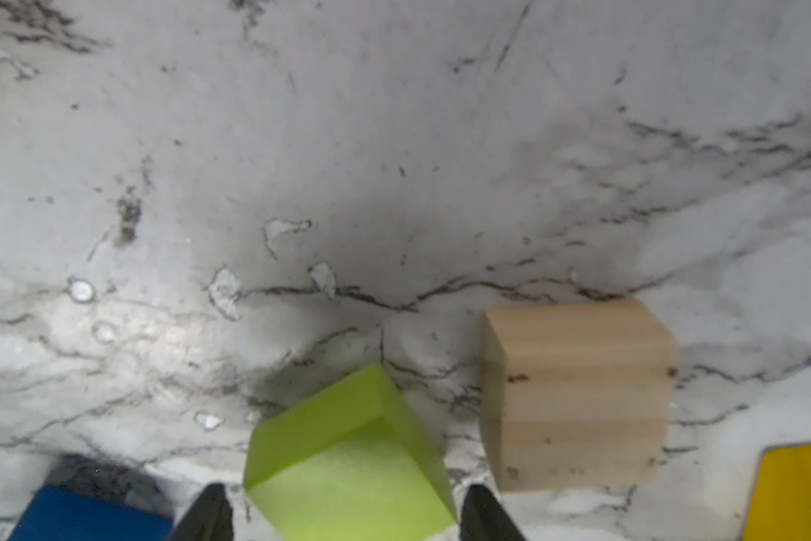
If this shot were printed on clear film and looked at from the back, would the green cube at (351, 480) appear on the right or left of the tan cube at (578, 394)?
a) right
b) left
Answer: a)
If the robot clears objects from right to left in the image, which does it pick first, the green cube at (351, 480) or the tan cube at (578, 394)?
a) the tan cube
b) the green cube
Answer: a)
